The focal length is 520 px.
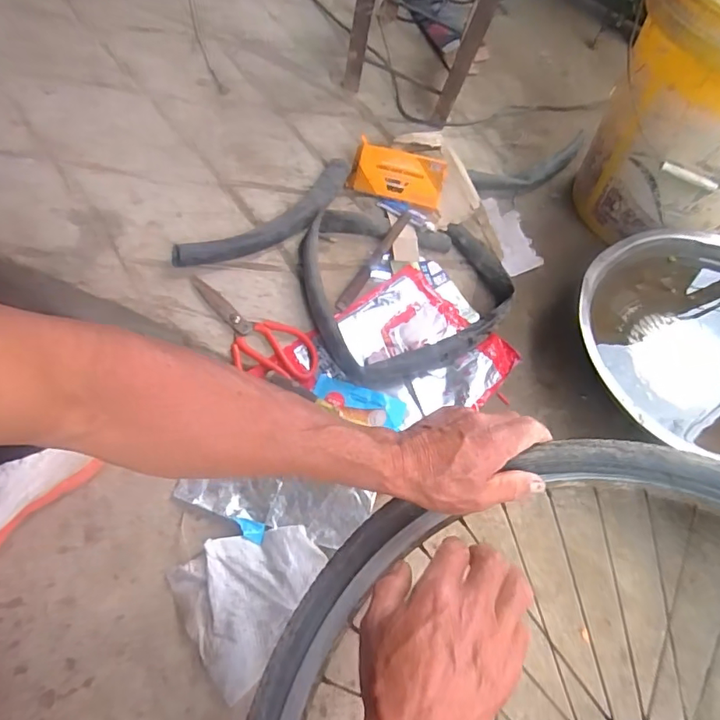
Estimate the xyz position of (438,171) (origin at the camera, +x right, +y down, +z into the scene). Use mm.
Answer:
(126, -299, 814)

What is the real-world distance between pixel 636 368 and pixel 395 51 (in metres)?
0.84

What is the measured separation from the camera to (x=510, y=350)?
75.6 cm

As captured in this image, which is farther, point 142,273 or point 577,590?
point 142,273

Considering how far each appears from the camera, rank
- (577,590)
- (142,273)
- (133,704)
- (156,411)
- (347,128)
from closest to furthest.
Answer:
(156,411), (133,704), (577,590), (142,273), (347,128)

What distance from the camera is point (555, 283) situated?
0.84 metres

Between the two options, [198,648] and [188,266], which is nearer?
[198,648]

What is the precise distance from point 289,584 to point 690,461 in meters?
0.40

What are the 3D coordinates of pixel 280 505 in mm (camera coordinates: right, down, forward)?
(-89, 166, 601)

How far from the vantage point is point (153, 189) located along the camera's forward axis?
0.75 metres

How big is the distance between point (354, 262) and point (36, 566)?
0.54 metres

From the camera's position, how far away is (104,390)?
1.057 feet

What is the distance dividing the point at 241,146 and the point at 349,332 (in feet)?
1.17

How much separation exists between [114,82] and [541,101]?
801mm

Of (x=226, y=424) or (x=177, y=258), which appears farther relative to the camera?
(x=177, y=258)

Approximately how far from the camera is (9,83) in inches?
29.79

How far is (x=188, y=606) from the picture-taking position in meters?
0.55

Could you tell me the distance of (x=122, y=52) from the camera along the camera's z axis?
85.5 centimetres

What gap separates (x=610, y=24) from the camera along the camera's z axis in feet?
4.14

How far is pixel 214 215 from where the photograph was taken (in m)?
0.76

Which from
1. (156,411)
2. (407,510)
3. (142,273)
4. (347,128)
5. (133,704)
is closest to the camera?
(156,411)

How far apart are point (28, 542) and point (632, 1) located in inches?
62.53

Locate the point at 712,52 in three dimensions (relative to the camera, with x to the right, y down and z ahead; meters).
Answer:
(0.431, -0.376, 0.606)
